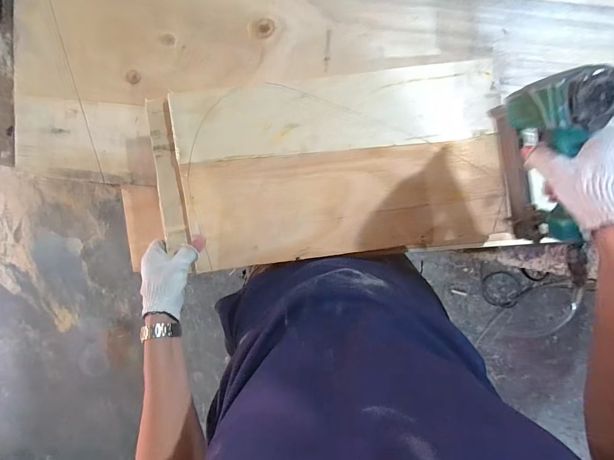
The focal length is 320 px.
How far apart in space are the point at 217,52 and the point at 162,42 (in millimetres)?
95

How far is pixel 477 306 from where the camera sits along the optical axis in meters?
1.32

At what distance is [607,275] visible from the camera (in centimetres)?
33.0

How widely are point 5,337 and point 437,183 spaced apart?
1.83 m

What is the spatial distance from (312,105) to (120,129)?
34.8 cm

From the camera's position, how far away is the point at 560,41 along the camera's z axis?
0.53 meters

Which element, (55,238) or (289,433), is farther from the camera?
(55,238)

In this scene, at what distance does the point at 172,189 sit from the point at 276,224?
18.0 cm

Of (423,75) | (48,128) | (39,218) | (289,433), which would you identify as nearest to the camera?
(289,433)

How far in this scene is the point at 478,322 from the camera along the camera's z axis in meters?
1.32

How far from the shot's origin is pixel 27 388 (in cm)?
143.8

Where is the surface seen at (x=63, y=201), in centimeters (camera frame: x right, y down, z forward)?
(-99.6, -11.5, 127.7)

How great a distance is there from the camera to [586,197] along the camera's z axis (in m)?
0.32

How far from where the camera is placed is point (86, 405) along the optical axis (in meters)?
1.45

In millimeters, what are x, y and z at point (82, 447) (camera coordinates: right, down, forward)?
(-1068, 1034, 1493)

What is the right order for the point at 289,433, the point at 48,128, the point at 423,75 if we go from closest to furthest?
1. the point at 289,433
2. the point at 423,75
3. the point at 48,128

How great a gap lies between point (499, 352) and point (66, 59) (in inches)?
64.97

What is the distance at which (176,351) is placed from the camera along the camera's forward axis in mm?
453

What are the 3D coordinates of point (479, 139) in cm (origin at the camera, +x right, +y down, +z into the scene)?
(28.2, -14.9, 52.8)

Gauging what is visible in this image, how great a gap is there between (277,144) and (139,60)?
293 mm

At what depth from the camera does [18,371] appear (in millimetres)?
1426

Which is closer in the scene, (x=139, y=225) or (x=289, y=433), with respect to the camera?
(x=289, y=433)

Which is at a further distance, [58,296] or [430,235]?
[58,296]
